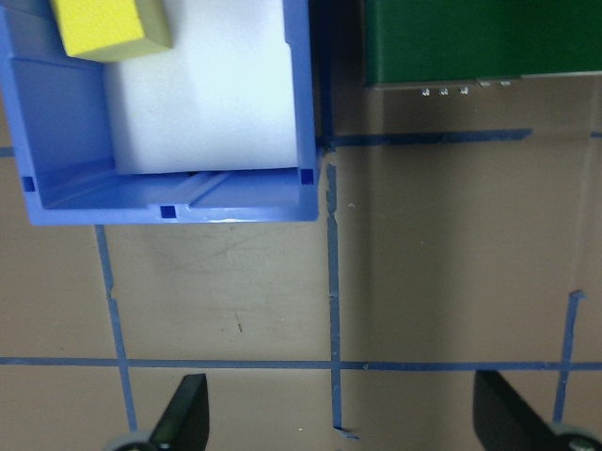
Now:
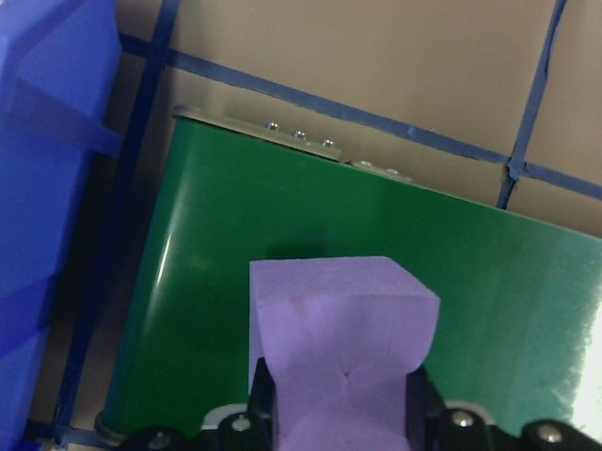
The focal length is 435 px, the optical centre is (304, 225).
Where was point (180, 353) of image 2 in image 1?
[409, 22]
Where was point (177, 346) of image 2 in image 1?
[406, 17]
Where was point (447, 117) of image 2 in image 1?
out of view
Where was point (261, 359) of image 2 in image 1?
on the gripper
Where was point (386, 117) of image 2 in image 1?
out of view
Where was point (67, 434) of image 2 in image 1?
[334, 141]
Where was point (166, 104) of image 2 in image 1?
out of view
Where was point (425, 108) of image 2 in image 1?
out of view
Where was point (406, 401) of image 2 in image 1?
on the gripper
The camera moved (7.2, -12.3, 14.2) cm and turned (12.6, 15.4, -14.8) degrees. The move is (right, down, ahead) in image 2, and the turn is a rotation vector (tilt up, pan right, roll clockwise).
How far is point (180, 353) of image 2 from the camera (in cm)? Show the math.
In image 1: (409, 22)
Lens distortion: small
Without the rotation = (409, 22) rotated by (-12.6, -15.4, 14.8) degrees = (320, 149)
Disparity in y = 149 - 353 = -204 px
Pixels from centre = 149 - 225 = -76 px
Depth = (focal length * move down - pixels from centre * move ahead) / disparity = (435 * (-12.3) - (-76) * 14.2) / (-204) = (-5350.5 - (-1079.2)) / (-204) = -4271.3 / (-204) = 20.9 cm
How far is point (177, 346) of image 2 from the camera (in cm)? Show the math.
In image 1: (406, 17)
Lens distortion: small
Without the rotation = (406, 17) rotated by (-12.6, -15.4, 14.8) degrees = (318, 144)
Disparity in y = 144 - 346 = -202 px
Pixels from centre = 144 - 225 = -81 px
Depth = (focal length * move down - pixels from centre * move ahead) / disparity = (435 * (-12.3) - (-81) * 14.2) / (-202) = (-5350.5 - (-1150.2)) / (-202) = -4200.3 / (-202) = 20.8 cm
